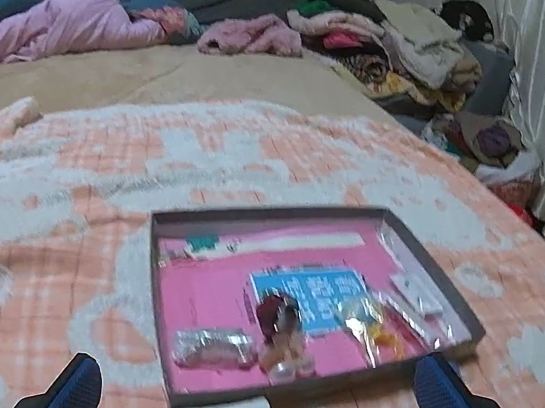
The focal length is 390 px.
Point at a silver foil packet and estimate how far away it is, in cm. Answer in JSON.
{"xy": [194, 347], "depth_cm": 30.7}
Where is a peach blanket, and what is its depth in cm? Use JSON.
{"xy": [9, 262], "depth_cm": 34.4}
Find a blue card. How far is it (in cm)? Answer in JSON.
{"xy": [317, 287], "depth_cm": 40.2}
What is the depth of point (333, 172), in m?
0.640
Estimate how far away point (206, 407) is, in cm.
25.9
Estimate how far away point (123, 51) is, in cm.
125.5
